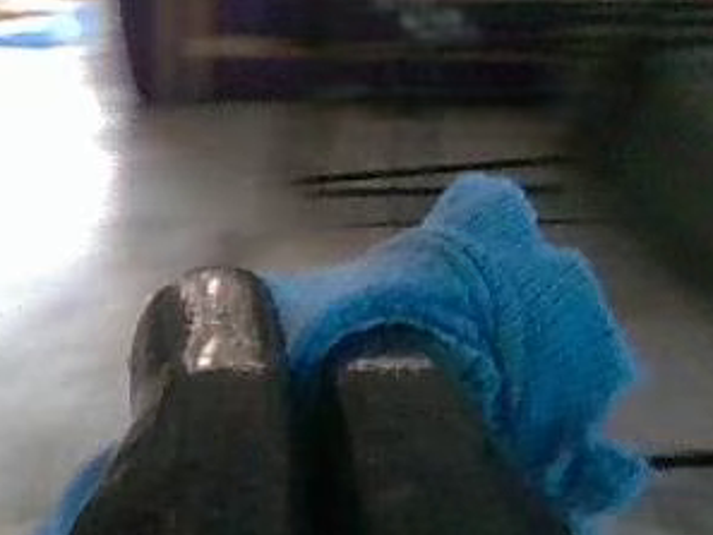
distance from the point at (596, 389) to the point at (358, 469), in millimeters? Leave out the unit.
41
distance camera the point at (526, 447)
I need it in millimeters. Leave out the unit.
95
How much farther from the viewer is the point at (618, 382) than the point at (358, 469), in millimeters? Leave out the unit.
36
Give me the direct distance from the point at (618, 382) to the point at (500, 298). I need it in millimeters. Leave out the unit.
17
